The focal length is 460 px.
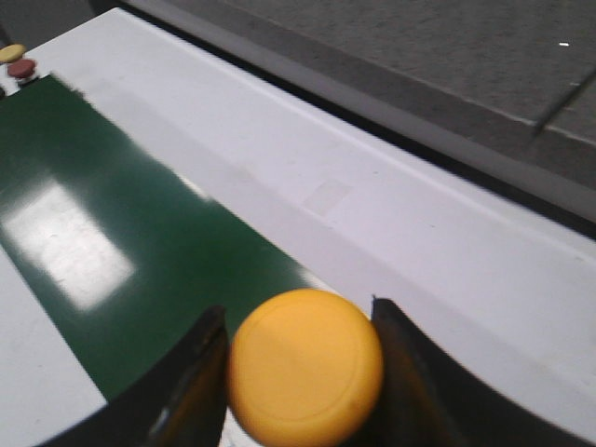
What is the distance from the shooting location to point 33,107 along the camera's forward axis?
520mm

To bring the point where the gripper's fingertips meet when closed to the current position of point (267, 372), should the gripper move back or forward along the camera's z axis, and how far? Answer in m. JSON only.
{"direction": "back", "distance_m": 0.020}

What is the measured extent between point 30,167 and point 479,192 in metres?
0.432

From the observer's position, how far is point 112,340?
0.310 m

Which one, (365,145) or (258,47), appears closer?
(365,145)

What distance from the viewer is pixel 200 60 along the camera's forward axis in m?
0.663

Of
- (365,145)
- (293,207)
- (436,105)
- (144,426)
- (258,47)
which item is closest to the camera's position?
(144,426)

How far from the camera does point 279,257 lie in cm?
33.0

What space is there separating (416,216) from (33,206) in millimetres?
346

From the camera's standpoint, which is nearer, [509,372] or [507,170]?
[509,372]

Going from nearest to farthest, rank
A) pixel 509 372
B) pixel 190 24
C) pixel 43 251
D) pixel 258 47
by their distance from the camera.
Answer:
1. pixel 509 372
2. pixel 43 251
3. pixel 258 47
4. pixel 190 24

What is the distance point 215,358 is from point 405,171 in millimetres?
396

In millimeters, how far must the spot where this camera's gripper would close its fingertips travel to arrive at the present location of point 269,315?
17

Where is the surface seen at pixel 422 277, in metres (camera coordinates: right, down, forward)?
(0.106, 0.054, 0.382)

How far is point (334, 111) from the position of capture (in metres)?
0.544

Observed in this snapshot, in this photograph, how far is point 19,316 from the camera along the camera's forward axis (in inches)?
16.66

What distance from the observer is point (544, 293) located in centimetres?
35.8

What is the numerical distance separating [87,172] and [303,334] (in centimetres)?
39.0

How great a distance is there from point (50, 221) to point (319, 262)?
235 mm

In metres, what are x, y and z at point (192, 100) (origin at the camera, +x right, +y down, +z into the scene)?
(-0.135, -0.147, 0.601)

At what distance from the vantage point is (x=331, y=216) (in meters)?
0.439

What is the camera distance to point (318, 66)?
495 millimetres

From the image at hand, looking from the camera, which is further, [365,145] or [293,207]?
[365,145]

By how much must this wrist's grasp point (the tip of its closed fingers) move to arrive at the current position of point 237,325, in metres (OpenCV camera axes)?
(-0.041, 0.042, 0.186)

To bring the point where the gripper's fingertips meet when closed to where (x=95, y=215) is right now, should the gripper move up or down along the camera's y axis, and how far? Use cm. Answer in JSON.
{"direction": "up", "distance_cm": 3.0}

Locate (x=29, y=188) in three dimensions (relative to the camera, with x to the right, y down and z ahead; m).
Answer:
(-0.247, -0.023, 0.430)

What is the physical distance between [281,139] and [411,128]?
5.70 inches
